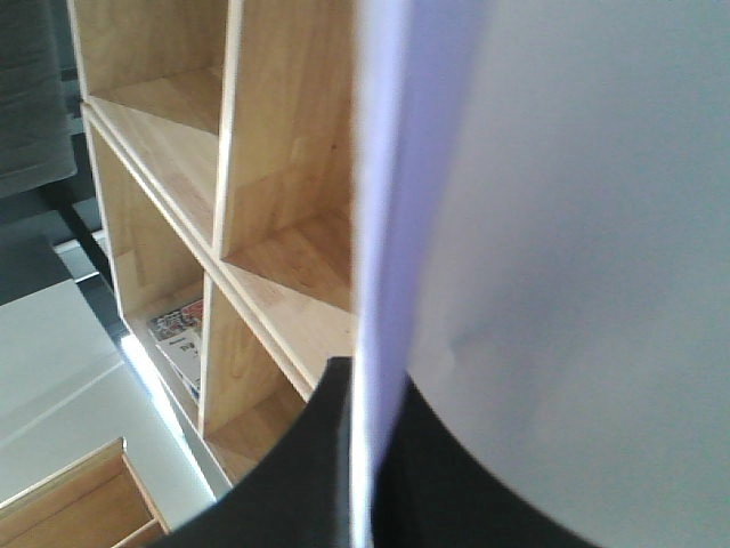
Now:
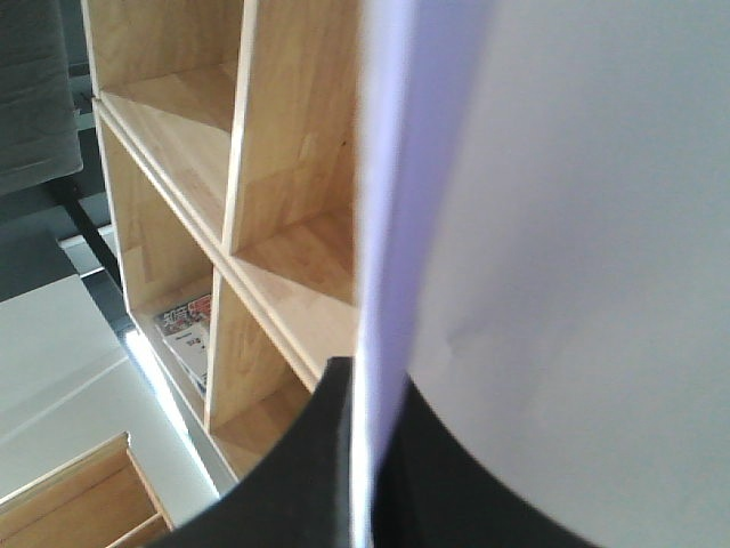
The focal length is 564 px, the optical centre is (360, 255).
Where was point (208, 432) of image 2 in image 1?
[202, 437]
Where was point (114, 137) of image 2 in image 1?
[104, 142]
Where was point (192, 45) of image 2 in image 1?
[181, 48]
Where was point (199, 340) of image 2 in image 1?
[192, 345]
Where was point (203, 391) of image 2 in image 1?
[197, 396]
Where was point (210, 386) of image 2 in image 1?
[203, 391]
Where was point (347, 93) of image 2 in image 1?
[336, 95]
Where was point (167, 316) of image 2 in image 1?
[160, 321]
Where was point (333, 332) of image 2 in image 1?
[325, 338]
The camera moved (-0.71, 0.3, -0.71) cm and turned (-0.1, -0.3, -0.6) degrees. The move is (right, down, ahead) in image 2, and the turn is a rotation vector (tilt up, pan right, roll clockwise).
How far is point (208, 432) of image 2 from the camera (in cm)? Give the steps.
In image 1: (202, 437)
Lens distortion: small
With the camera's turn undone = (202, 437) rotated by (0.1, 0.3, 0.6) degrees = (203, 434)
Parallax in x = 203 - 208 = -5 px, too small to triangulate
Depth by eye ≈ 114.1 cm
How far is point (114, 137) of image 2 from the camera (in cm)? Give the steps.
In image 1: (104, 142)
Lens distortion: small
With the camera's turn undone = (104, 142) rotated by (0.1, 0.3, 0.6) degrees = (109, 139)
Parallax in x = 109 - 114 = -5 px, too small to triangulate
Depth by eye ≈ 93.8 cm
